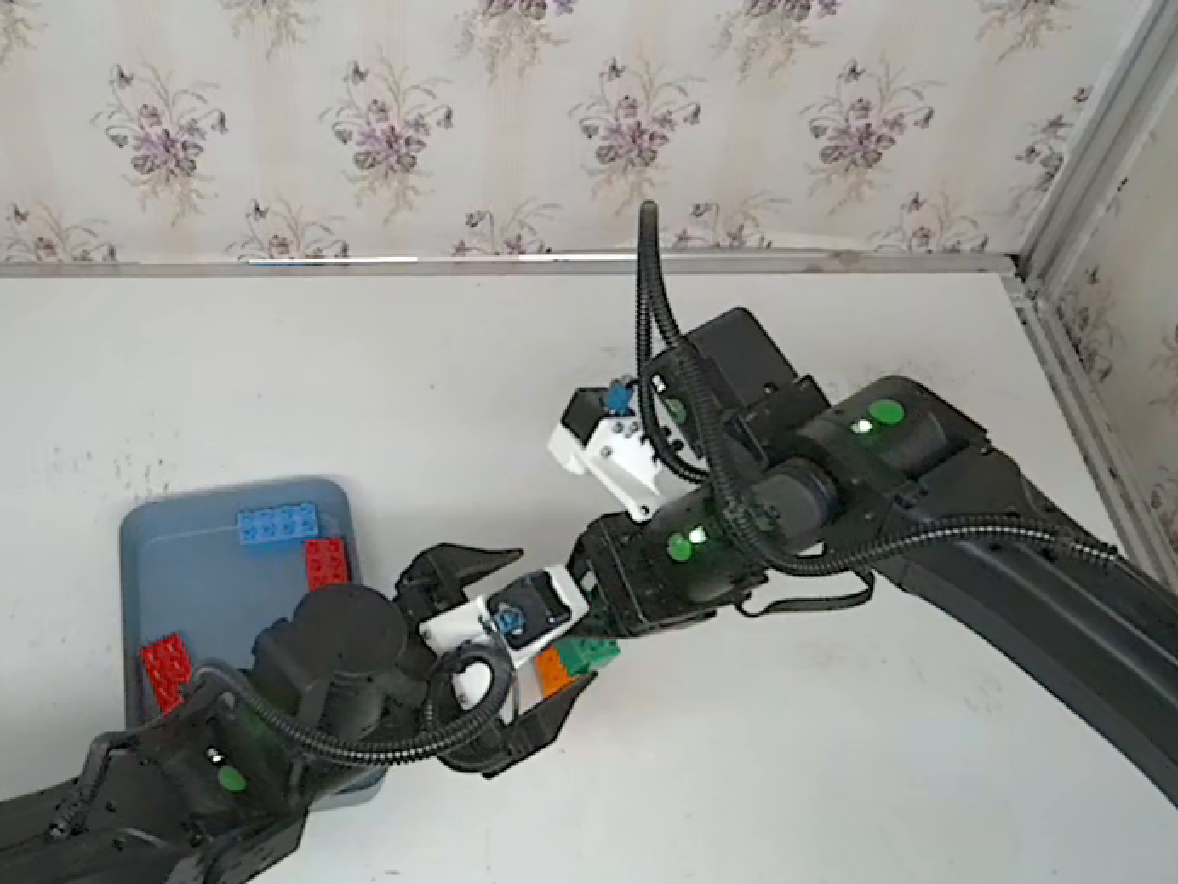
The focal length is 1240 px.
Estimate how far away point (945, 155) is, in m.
1.200
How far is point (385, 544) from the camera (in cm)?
102.0
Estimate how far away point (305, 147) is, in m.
1.183
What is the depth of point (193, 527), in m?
1.021
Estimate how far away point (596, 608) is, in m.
0.778
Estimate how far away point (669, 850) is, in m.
0.877
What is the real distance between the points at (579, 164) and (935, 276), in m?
0.380
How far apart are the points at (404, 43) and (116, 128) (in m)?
0.281
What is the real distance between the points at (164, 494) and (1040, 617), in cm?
73.7
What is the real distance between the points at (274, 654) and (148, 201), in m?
0.734
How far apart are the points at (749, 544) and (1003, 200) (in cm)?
82.2
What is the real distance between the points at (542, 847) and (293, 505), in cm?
33.5
